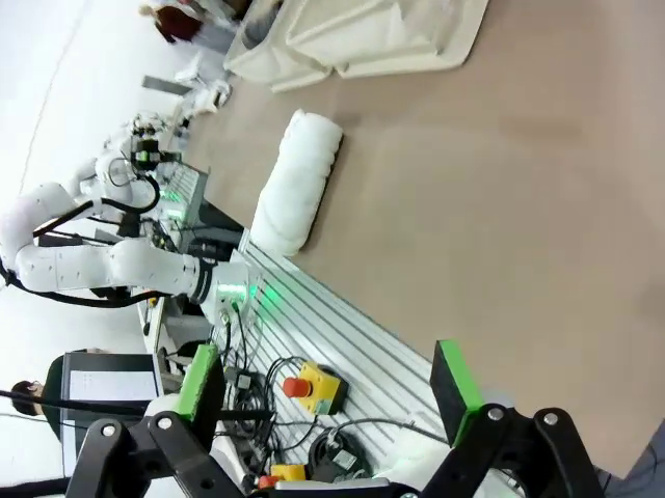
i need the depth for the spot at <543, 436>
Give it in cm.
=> The camera is 8 cm from the spot at <543, 436>.
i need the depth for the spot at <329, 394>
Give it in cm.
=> The camera is 63 cm from the spot at <329, 394>.
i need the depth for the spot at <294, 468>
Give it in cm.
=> The camera is 66 cm from the spot at <294, 468>.
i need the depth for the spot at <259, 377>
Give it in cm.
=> The camera is 90 cm from the spot at <259, 377>.
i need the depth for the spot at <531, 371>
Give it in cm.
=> The camera is 26 cm from the spot at <531, 371>.
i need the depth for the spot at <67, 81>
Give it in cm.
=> The camera is 354 cm from the spot at <67, 81>.
